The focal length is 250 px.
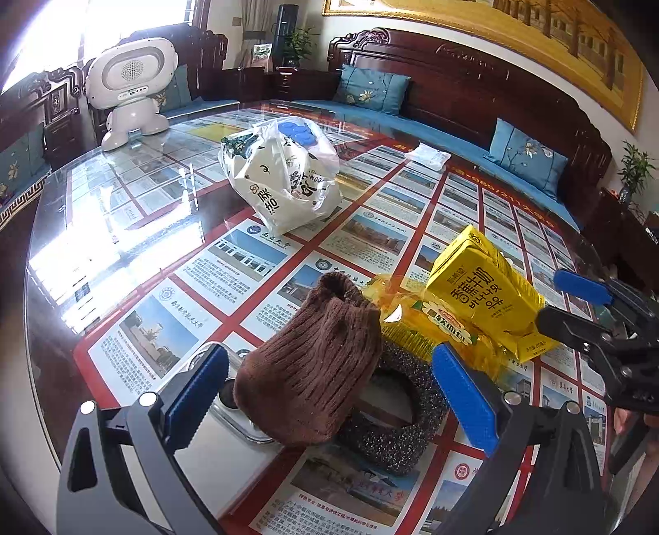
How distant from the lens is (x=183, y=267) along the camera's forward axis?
0.191m

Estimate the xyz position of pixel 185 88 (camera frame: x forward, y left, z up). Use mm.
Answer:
(1141, 978, 1252)

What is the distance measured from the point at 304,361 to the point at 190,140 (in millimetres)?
539

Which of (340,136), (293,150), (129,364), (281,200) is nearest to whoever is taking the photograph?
(129,364)

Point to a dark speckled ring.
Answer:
(395,444)

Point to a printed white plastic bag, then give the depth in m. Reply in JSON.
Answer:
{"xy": [284, 181], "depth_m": 0.232}

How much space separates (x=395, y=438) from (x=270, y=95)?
1.762 metres

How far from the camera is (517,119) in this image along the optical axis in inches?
39.41

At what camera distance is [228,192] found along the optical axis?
283 millimetres

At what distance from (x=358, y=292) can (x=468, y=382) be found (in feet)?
0.244

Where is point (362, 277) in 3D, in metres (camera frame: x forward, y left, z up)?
(0.214, -0.027, -0.002)

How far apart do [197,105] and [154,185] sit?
1.411 m

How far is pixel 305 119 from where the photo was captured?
409 millimetres

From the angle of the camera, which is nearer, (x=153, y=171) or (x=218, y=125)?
(x=153, y=171)

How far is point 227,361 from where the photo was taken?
102 mm

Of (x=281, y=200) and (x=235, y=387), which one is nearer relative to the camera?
(x=235, y=387)

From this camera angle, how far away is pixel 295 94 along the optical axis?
1.291 metres

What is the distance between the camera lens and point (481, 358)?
0.141 m

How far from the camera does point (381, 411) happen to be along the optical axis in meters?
0.136
